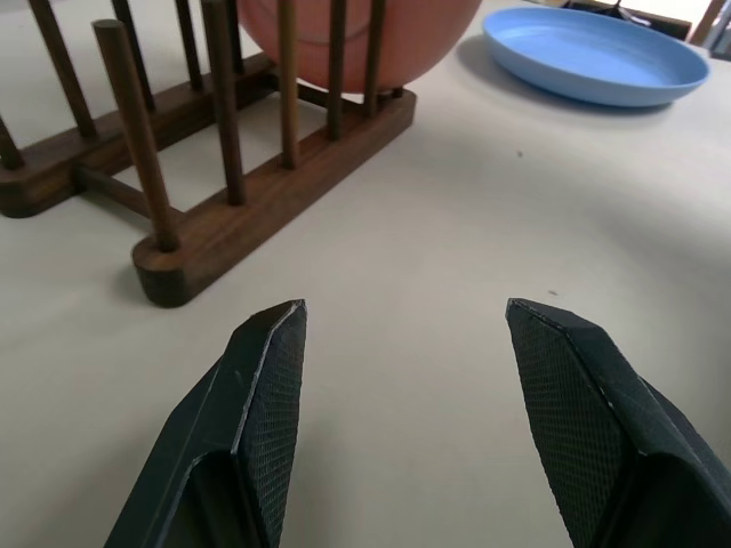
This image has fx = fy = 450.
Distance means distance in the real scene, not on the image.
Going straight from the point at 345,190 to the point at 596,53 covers 35.2 cm.
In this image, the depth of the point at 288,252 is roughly 21.2 cm.
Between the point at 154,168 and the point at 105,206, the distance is 8.9 cm.
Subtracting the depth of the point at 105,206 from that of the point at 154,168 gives -6.8 cm.
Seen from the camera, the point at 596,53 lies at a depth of 44.1 cm.
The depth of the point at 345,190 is 25.0 cm.
